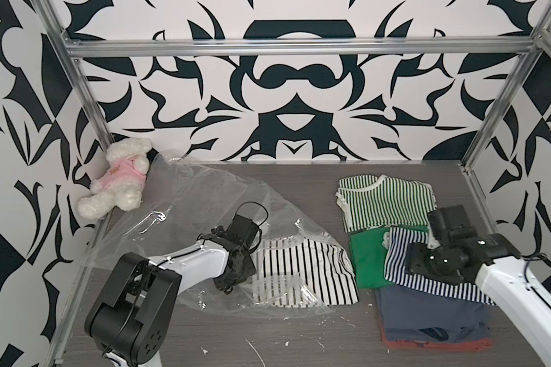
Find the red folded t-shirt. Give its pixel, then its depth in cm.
(481, 345), 83.0 cm
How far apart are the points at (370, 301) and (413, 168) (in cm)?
53.7
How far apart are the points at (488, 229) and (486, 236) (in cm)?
58.2
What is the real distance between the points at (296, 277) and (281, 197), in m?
0.27
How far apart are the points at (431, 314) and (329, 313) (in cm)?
23.6
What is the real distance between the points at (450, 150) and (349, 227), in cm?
48.8
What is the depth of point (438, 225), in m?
0.67
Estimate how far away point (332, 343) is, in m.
0.87
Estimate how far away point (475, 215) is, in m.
1.11
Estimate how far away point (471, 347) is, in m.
0.83
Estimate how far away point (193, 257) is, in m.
0.60
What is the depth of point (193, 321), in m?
0.89
